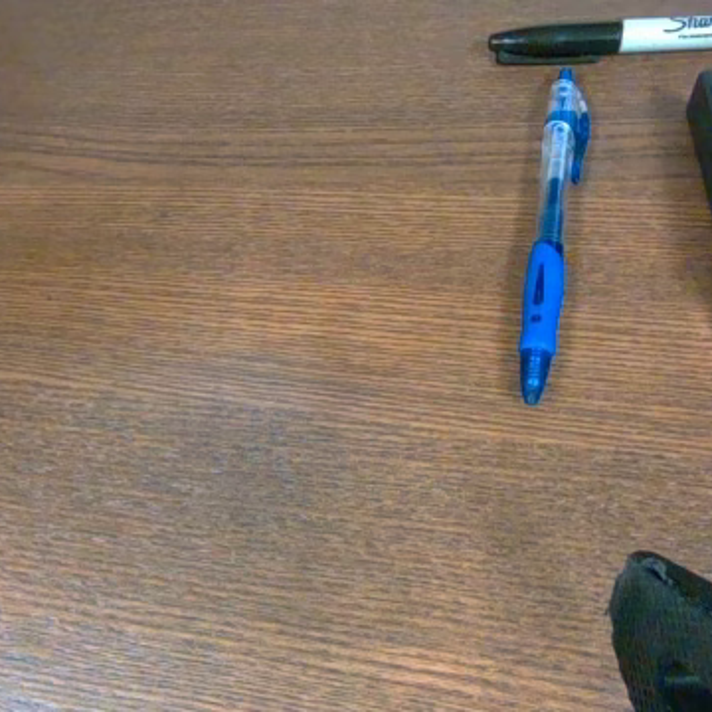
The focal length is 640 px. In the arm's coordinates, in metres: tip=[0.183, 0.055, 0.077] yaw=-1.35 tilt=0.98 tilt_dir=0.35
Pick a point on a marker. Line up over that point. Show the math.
Marker: pixel (554, 42)
Where the gripper would land: (369, 646)
Error right in the image ≈ 0.085 m
Error up in the image ≈ 0.220 m
Image right, in the arm's axes = (cos(yaw), sin(yaw)) = (cos(-1.35), sin(-1.35)) = (0.219, -0.976)
Image up, in the arm's axes = (-sin(yaw), cos(yaw)) = (0.976, 0.219)
Move = error right × image right + error up × image up = 0.085 × (0.219, -0.976) + 0.220 × (0.976, 0.219) = (0.233, -0.035) m
Target = tip + move = (0.183, 0.055) + (0.233, -0.035) = (0.416, 0.020) m
Distance to move = √(0.233² + (-0.035)²) = 0.236 m
Lined up to begin with (within 0.02 m)? 0.236 ≥ 0.02, so no
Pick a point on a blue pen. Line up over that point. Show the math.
Blue pen: pixel (568, 127)
Where the gripper would land: (369, 646)
Error right in the image ≈ 0.081 m
Error up in the image ≈ 0.171 m
Image right, in the arm's axes = (cos(yaw), sin(yaw)) = (cos(-1.35), sin(-1.35)) = (0.219, -0.976)
Image up, in the arm's axes = (-sin(yaw), cos(yaw)) = (0.976, 0.219)
Move = error right × image right + error up × image up = 0.081 × (0.219, -0.976) + 0.171 × (0.976, 0.219) = (0.185, -0.042) m
Target = tip + move = (0.183, 0.055) + (0.185, -0.042) = (0.368, 0.013) m
Distance to move = √(0.185² + (-0.042)²) = 0.190 m
Lined up to begin with (within 0.02 m)? 0.190 ≥ 0.02, so no
